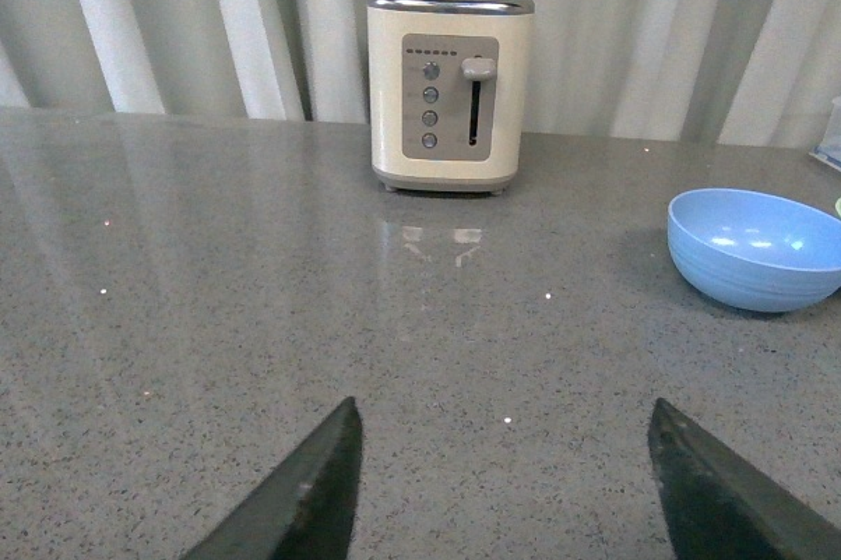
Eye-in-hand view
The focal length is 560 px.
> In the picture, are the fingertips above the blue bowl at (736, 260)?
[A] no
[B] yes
[A] no
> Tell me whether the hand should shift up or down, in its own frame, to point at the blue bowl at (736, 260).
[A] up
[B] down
[B] down
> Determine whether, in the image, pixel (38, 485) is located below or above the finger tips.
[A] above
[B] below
[B] below
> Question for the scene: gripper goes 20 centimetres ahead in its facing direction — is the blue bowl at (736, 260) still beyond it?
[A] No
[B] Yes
[B] Yes
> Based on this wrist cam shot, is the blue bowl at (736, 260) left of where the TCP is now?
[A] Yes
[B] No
[B] No
